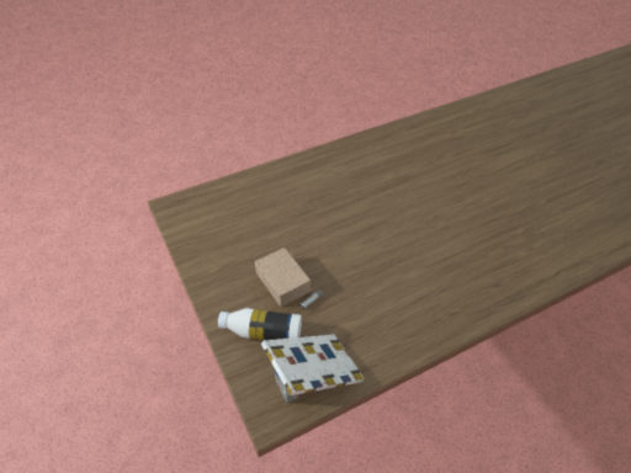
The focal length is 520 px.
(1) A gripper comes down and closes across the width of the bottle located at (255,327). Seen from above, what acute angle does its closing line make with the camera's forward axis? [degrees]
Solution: 8°.
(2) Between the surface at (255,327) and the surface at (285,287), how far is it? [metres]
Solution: 0.106 m.
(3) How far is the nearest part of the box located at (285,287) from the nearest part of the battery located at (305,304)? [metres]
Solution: 0.011 m.
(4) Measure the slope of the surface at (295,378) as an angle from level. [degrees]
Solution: 34°.
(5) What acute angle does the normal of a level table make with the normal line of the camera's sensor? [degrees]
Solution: 42°.
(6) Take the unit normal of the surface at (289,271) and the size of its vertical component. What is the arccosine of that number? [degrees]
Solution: 0°.
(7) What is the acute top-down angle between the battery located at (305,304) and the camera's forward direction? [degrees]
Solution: 46°.
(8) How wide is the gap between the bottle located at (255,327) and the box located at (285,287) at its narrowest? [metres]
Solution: 0.034 m.
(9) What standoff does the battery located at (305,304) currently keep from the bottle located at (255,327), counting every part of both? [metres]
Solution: 0.035 m.
